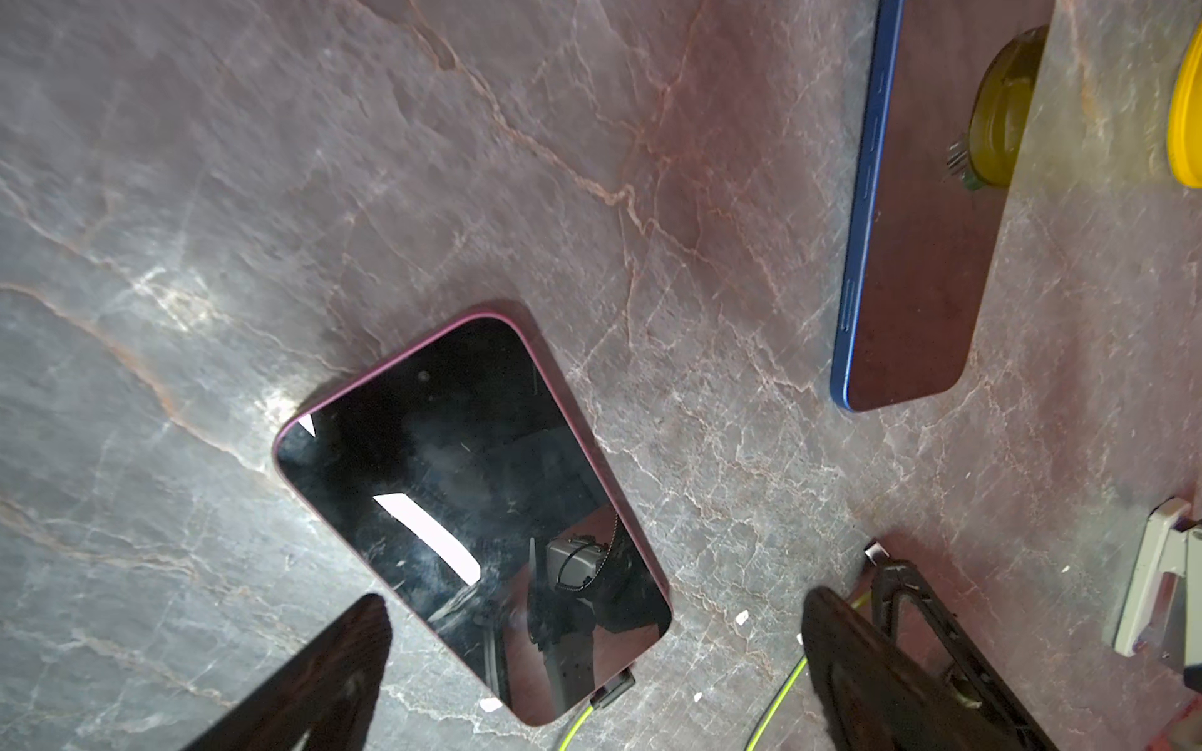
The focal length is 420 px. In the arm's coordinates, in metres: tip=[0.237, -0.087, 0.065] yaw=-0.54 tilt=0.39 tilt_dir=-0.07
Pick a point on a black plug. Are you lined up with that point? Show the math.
Black plug: pixel (612, 689)
Going straight down, the gripper lands at: (547, 494)
Gap right in the picture: about 0.025 m
Gap up in the picture: about -0.096 m
Picture right, in the arm's axes = (cos(yaw), sin(yaw)) = (cos(-0.54), sin(-0.54)) = (0.858, -0.514)
Picture up, in the arm's axes = (-sin(yaw), cos(yaw)) = (0.514, 0.858)
Move = gap right * picture right + gap up * picture up = 0.025 * (0.858, -0.514) + (-0.096) * (0.514, 0.858) = (-0.028, -0.095) m
Goal = tip + move = (0.237, -0.087) + (-0.028, -0.095) = (0.209, -0.182) m
Length of the move = sqrt((-0.028)^2 + (-0.095)^2) = 0.099 m
Lined up (within 0.02 m)? 0.099 >= 0.02, so no
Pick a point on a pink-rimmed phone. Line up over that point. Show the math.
Pink-rimmed phone: pixel (469, 494)
Going straight down, the gripper lands at: (547, 494)
Gap right in the picture: about -0.025 m
Gap up in the picture: about 0.004 m
Picture right, in the arm's axes = (cos(yaw), sin(yaw)) = (cos(-0.54), sin(-0.54)) = (0.858, -0.514)
Picture up, in the arm's axes = (-sin(yaw), cos(yaw)) = (0.514, 0.858)
Move = gap right * picture right + gap up * picture up = -0.025 * (0.858, -0.514) + 0.004 * (0.514, 0.858) = (-0.019, 0.016) m
Goal = tip + move = (0.237, -0.087) + (-0.019, 0.016) = (0.218, -0.071) m
Length of the move = sqrt((-0.019)^2 + 0.016^2) = 0.025 m
Lined up before the move (within 0.02 m)? 0.025 >= 0.02, so no
